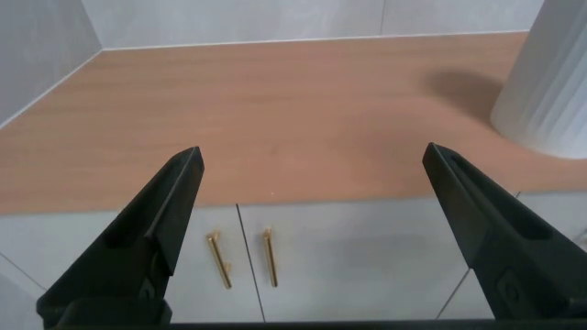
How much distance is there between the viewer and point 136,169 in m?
0.428

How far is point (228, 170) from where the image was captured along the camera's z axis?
1.373ft

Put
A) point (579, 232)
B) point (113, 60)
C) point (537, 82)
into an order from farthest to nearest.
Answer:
1. point (113, 60)
2. point (579, 232)
3. point (537, 82)

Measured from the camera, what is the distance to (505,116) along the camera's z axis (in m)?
0.453

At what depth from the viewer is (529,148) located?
43.4 cm

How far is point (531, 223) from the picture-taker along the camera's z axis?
0.308 ft

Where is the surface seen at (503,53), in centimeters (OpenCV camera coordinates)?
(53.0, -29.1, 74.3)

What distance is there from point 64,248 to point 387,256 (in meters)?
0.503

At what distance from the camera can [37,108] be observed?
0.574m

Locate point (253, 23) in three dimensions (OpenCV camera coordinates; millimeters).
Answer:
(-105, -397, 812)

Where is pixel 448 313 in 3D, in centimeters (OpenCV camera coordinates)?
(37.6, 34.7, 71.6)

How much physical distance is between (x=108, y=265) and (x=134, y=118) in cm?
52.7

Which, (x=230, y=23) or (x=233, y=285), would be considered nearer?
(x=233, y=285)

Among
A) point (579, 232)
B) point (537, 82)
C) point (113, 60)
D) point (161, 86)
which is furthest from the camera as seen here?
point (113, 60)

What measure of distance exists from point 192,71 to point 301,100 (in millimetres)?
299

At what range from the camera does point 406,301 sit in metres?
0.648

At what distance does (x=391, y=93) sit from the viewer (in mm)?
587

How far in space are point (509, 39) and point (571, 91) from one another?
0.568m

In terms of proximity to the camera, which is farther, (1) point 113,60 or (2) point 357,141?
(1) point 113,60

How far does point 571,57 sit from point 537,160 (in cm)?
13.9

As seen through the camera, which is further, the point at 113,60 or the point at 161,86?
the point at 113,60

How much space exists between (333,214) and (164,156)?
263 mm

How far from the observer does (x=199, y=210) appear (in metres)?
0.381
